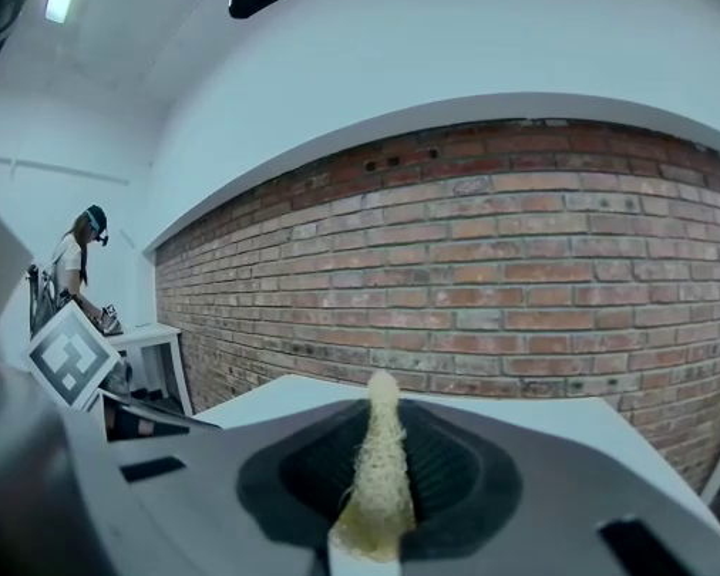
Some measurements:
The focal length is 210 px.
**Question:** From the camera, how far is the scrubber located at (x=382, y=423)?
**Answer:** 100 millimetres.

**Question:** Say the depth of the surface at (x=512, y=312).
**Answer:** 439 millimetres.

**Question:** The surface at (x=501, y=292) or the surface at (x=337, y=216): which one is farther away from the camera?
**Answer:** The surface at (x=337, y=216).

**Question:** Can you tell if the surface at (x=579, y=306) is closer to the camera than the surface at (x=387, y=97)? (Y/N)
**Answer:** Y.

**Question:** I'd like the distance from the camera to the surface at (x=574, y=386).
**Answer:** 354 millimetres.

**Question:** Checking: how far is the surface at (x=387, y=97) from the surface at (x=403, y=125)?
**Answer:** 84 millimetres.

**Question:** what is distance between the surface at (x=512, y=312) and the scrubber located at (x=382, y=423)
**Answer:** 491 millimetres.

